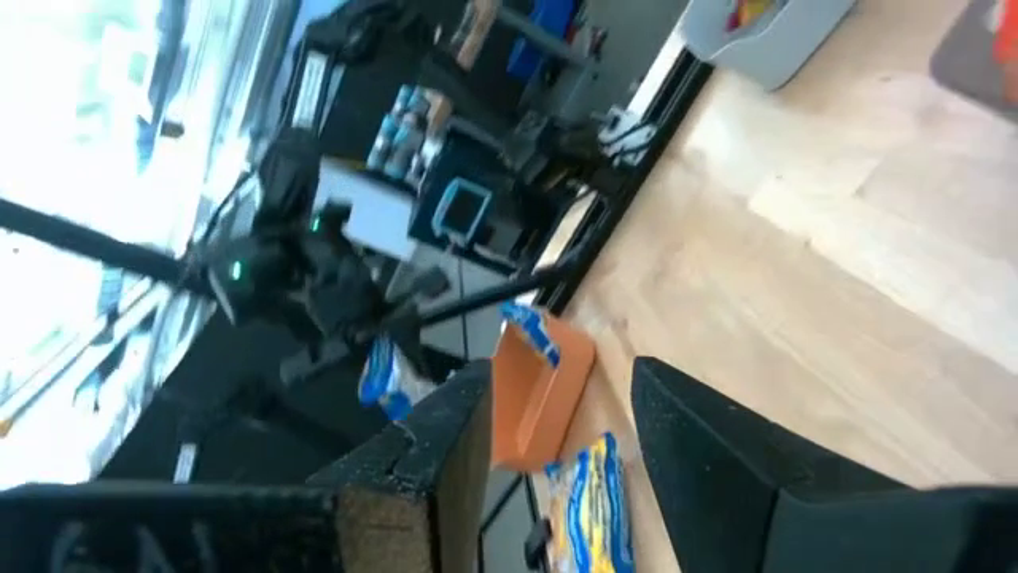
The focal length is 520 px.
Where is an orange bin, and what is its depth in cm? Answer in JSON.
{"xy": [525, 373], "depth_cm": 72.8}
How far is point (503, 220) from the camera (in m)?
2.914
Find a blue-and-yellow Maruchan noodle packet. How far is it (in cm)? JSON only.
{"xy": [592, 538], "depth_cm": 46.7}
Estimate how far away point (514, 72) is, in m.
3.573
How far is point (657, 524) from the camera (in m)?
0.441
